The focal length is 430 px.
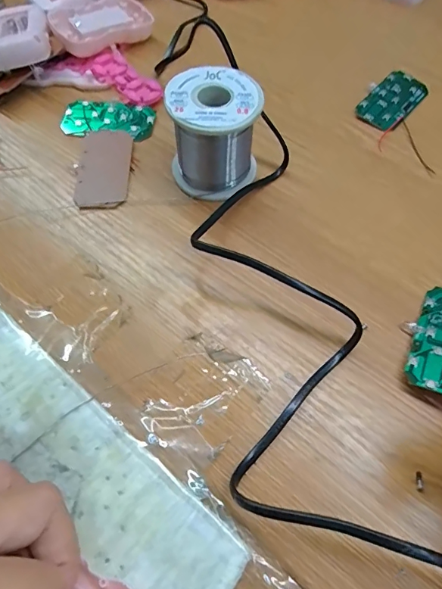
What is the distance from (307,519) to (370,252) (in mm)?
172

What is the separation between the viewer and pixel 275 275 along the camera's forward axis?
246 mm

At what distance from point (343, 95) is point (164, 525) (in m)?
0.350

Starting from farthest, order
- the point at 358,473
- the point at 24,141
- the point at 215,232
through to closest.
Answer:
the point at 24,141, the point at 215,232, the point at 358,473

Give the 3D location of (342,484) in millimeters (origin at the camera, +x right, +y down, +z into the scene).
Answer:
(62, 97, 218)

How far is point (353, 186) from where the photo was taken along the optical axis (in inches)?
12.44

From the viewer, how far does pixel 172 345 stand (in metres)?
0.253

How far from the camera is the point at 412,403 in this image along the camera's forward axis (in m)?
0.237

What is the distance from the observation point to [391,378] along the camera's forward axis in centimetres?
24.4

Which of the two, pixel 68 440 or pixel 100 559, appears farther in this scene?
pixel 68 440

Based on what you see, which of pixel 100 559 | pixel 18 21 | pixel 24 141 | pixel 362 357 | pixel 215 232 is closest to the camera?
pixel 100 559

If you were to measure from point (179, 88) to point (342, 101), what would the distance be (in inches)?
6.32

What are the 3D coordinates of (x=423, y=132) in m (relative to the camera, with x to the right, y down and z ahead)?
(0.164, -0.131, 0.344)

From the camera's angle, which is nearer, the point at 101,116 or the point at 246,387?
the point at 246,387

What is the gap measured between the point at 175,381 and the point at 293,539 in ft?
0.323

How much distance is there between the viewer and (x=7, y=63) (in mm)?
348

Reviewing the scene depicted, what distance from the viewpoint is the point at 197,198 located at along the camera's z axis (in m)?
0.309

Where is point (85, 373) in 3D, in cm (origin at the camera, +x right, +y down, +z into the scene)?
(-7.7, 4.5, 24.3)

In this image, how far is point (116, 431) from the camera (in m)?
0.223

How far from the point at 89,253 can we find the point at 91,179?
64 mm

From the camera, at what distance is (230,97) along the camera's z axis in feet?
0.884

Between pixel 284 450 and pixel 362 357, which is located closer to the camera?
pixel 284 450

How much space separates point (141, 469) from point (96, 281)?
0.399 feet
